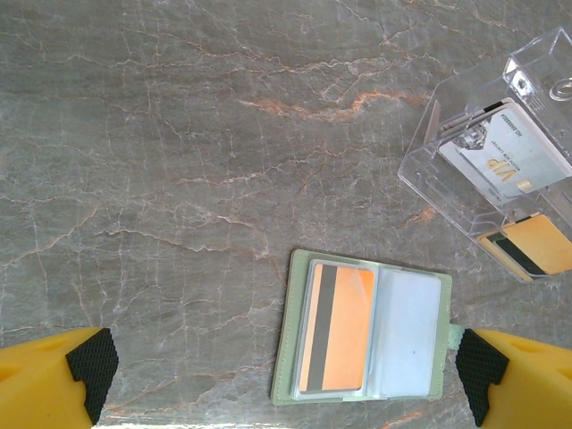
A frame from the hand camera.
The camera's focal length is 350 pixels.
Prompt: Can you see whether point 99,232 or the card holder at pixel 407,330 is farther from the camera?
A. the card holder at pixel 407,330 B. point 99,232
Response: A

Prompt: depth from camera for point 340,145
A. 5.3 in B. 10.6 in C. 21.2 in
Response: B

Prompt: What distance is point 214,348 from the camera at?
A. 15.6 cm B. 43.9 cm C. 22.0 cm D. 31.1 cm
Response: C

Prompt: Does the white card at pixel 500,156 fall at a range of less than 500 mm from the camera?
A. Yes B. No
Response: A

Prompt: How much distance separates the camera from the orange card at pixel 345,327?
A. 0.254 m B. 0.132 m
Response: A

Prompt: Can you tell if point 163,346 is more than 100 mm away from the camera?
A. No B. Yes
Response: B

